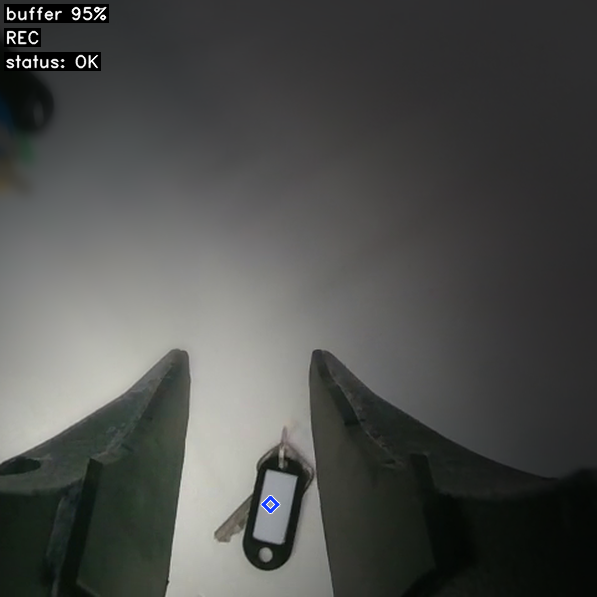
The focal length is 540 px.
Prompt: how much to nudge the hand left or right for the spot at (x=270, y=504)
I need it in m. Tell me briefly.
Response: 0.009 m right.

